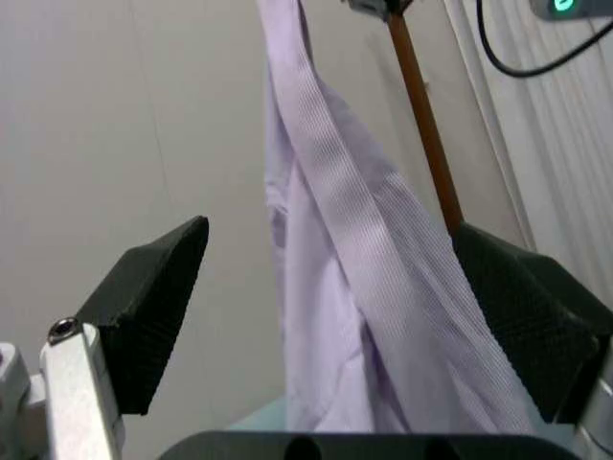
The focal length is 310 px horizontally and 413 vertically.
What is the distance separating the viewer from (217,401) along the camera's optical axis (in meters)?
0.695

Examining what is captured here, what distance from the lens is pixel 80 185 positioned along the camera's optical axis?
677mm

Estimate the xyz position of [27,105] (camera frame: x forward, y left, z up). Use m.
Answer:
(0.667, 0.604, 0.206)

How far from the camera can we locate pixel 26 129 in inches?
25.91

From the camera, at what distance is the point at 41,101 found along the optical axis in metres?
0.678

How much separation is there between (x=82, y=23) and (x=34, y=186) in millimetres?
323

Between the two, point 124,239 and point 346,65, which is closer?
point 124,239

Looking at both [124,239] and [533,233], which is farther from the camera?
[533,233]

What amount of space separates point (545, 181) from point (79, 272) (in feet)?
4.308

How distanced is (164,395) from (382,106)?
84.3 centimetres

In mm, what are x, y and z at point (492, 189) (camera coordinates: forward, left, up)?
(1021, -628, 106)

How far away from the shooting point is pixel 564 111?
0.971 meters

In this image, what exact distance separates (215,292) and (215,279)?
24mm

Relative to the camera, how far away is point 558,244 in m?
0.986

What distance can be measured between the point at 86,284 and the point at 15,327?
0.124m

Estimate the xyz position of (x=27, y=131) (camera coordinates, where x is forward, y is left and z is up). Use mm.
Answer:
(658, 596, 162)

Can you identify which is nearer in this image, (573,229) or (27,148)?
(27,148)

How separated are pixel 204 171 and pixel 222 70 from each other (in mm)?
231

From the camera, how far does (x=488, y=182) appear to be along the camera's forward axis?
3.343 feet

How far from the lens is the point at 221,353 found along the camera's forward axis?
28.20 inches

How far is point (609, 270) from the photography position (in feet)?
2.993
